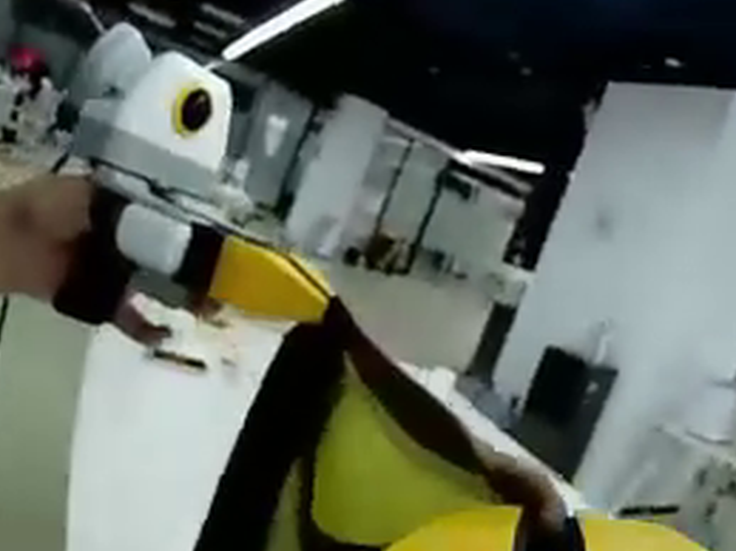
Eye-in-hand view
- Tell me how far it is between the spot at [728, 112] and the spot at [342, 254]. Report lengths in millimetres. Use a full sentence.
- The Euclidean distance from the spot at [728, 112] to the spot at [342, 254] measures 3617 millimetres.
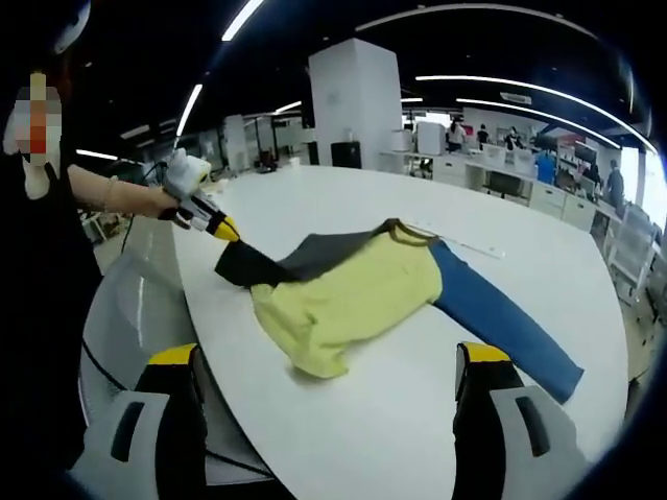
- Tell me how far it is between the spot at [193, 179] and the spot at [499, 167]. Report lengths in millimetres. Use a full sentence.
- The Euclidean distance from the spot at [193, 179] to the spot at [499, 167] measures 2502 millimetres.
